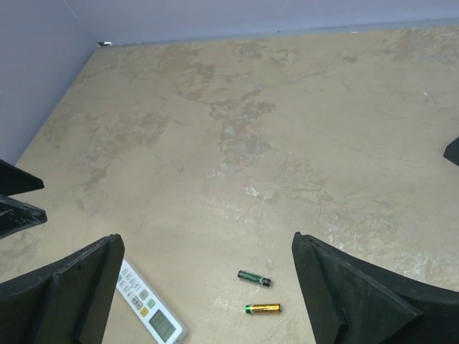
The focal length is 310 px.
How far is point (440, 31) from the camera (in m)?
0.485
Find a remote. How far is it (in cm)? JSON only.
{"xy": [166, 329], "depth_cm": 39.7}
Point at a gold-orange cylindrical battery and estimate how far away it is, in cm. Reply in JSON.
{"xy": [272, 307], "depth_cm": 37.2}
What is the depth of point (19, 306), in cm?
6.7
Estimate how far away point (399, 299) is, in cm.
6.6
